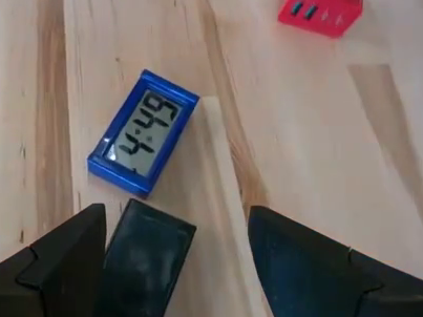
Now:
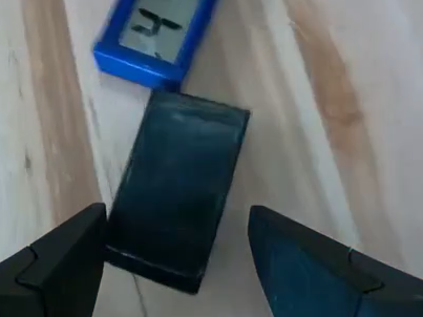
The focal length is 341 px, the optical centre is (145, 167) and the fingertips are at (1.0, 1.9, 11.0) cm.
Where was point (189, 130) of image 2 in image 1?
[152, 230]
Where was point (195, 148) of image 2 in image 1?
[155, 244]
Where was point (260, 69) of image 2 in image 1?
[207, 190]
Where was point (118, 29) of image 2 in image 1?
[108, 146]
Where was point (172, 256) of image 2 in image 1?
out of view
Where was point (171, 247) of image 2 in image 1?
out of view
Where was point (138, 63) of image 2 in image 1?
[119, 173]
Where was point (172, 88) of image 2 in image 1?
[142, 196]
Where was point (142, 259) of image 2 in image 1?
out of view
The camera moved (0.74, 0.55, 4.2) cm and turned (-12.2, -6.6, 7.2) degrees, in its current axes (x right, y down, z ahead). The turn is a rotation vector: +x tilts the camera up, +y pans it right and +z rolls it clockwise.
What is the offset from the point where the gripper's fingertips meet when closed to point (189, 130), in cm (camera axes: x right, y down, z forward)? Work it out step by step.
Match in image 1: (152, 230)
Lens distortion: small
Corrected for the turn = (152, 230) rotated by (12.2, 6.6, -7.2) degrees = (194, 153)
Parallax in y = 153 - 130 = 23 px
Pixels from centre = 153 - 167 = -14 px
Depth = (focal length * move down - pixels from centre * move ahead) / parallax = (341 * 0.55 - (-14) * 4.2) / 23 = (187.55 - (-58.8)) / 23 = 246.35 / 23 = 10.7 cm
Right of the camera = (x - centre x) * depth / focal length = (189 - 145) * 10.7 / 341 = 1.4 cm
Down from the camera = (y - centre y) * depth / focal length = (130 - 167) * 10.7 / 341 = -1.2 cm
Offset = (right, down, depth) - fingertips = (1.4, -1.2, 10.7) - (1.0, 1.9, 11.0) = (0.4, -3.1, -0.3) cm
Would the fingertips close on that exact spot? no
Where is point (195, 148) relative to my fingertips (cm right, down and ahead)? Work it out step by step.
Match in image 1: (155, 244)
Lens distortion: small
Corrected for the turn = (155, 244) rotated by (12.2, 6.6, -7.2) degrees = (199, 166)
Parallax in y = 166 - 148 = 18 px
Pixels from centre = 166 - 167 = -1 px
Depth = (focal length * move down - pixels from centre * move ahead) / parallax = (341 * 0.55 - (-1) * 4.2) / 18 = (187.55 - (-4.2)) / 18 = 191.75 / 18 = 10.7 cm
Right of the camera = (x - centre x) * depth / focal length = (195 - 145) * 10.7 / 341 = 1.6 cm
Down from the camera = (y - centre y) * depth / focal length = (148 - 167) * 10.7 / 341 = -0.6 cm
Offset = (right, down, depth) - fingertips = (1.6, -0.6, 10.7) - (1.0, 1.9, 11.0) = (0.6, -2.5, -0.3) cm
Would the fingertips close on that exact spot? no
